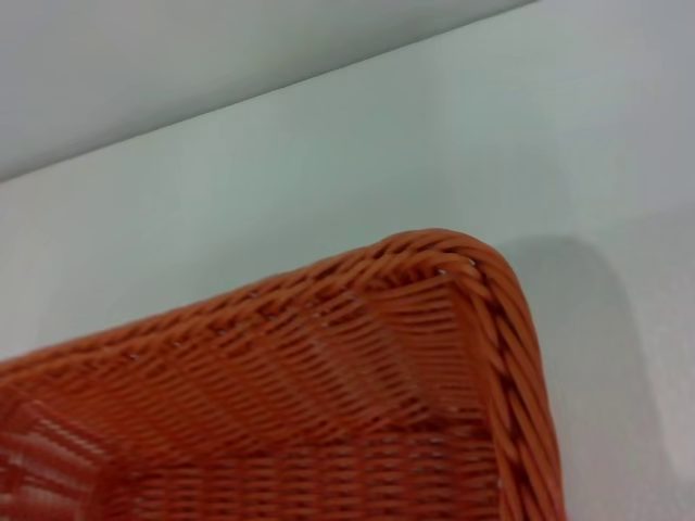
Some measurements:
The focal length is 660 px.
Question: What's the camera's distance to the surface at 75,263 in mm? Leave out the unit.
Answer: 517

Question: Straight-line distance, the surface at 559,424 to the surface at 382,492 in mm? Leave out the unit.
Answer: 89

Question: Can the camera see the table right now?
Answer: Yes.

